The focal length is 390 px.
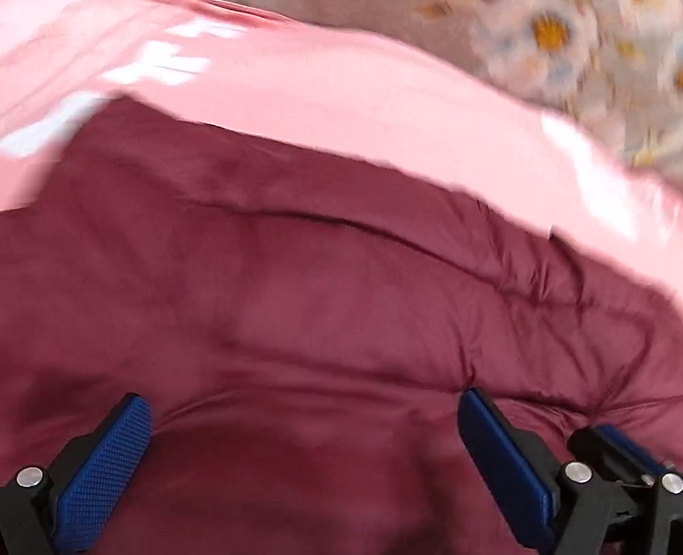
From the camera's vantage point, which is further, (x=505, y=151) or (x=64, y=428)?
(x=505, y=151)

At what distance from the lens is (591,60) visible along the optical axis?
1.576 feet

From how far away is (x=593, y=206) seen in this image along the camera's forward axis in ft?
1.334

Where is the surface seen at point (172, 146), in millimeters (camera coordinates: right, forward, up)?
(-74, 154, 59)

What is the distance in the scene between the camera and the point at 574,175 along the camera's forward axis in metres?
0.447

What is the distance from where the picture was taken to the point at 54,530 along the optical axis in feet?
0.148

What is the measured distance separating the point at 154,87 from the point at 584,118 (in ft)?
2.292

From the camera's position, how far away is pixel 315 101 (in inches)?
14.40

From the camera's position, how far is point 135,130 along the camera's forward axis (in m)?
0.154

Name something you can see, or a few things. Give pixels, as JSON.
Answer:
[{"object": "jacket", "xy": [302, 281]}]

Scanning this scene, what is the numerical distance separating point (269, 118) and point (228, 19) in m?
0.295

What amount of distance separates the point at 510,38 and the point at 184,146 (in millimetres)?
577

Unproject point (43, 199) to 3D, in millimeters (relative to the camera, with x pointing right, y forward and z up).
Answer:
(-116, 118, 31)

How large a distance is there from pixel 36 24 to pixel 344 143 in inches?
16.14

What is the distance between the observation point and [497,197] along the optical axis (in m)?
0.339

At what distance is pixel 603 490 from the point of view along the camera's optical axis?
58mm

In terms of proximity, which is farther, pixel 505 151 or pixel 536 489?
pixel 505 151

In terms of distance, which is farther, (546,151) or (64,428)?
(546,151)
